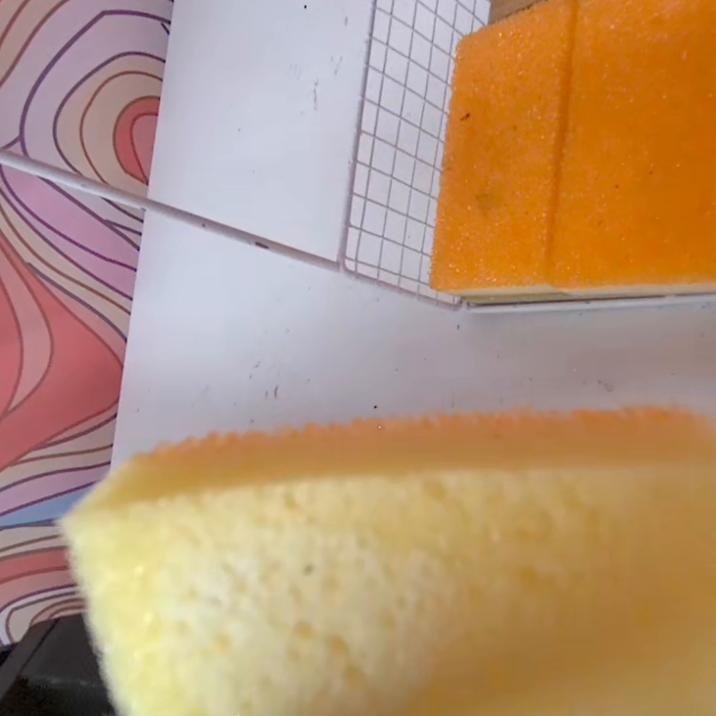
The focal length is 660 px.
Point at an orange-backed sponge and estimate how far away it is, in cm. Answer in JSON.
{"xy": [513, 60], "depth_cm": 28.9}
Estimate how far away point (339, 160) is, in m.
0.440
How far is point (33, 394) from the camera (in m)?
0.683
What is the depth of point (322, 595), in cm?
6.5
